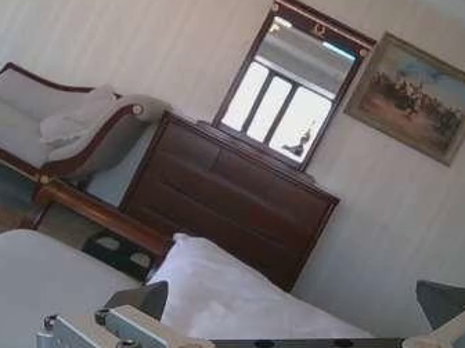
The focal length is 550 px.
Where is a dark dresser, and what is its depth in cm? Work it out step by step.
Location: (201, 184)
Endpoints: (144, 158), (315, 243)
Size in the image = sqrt((315 - 144)^2 + (243 - 158)^2) = 191 px
True size ≈ 113.3 cm
Distance from the camera = focal length * true size / size in the image = 550 * 113.3 / 191 = 326.3 cm
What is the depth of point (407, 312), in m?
3.73
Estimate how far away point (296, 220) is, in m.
3.25
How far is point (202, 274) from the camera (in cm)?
148.3
